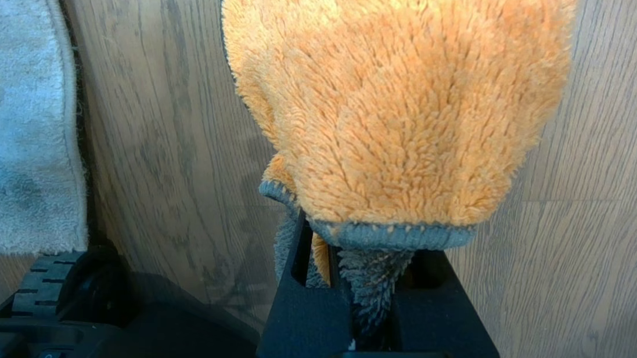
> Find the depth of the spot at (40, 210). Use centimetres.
Estimated at 47.3 centimetres.
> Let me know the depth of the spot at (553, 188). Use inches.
It's 18.2 inches away.
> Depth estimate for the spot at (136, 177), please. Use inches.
Somewhere near 18.9 inches.
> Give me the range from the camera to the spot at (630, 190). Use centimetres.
The depth is 46.0 centimetres.
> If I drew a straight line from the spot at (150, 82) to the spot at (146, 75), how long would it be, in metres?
My estimate is 0.009 metres.
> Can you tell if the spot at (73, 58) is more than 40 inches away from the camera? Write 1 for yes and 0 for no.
0
